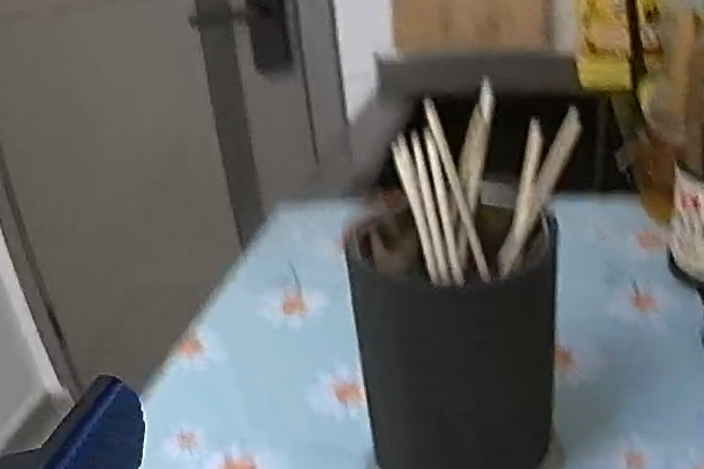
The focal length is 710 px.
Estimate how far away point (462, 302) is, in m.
0.31
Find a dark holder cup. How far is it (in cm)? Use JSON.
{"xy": [454, 360], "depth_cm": 31.9}
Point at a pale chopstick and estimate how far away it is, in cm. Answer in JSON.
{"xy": [454, 244], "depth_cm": 37.9}
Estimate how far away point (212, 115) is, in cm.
131.6
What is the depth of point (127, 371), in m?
1.65
